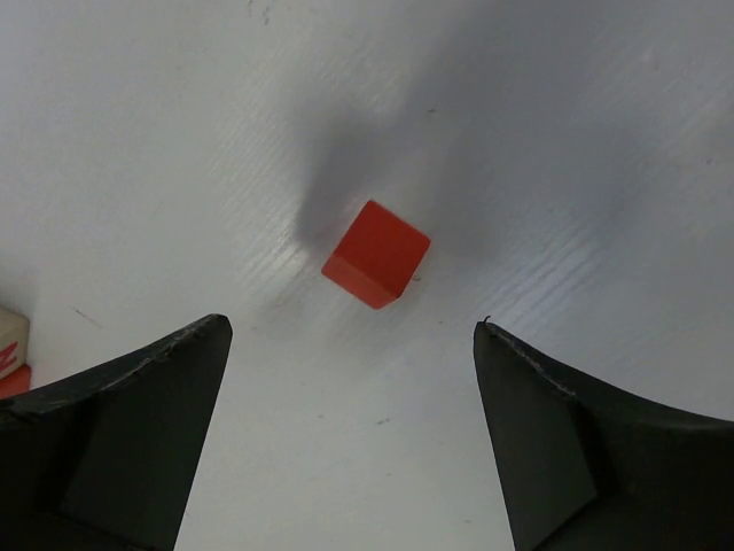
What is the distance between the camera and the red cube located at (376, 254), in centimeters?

I'd say 17.2 cm.

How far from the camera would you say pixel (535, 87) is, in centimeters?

About 15.1 cm.

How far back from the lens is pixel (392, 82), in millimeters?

It's about 157 mm away.

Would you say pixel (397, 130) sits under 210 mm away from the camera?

Yes

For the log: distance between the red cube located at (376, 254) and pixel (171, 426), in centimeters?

Roughly 9.3 cm in a straight line.

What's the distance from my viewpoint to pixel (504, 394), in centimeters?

Maybe 11.7 cm.

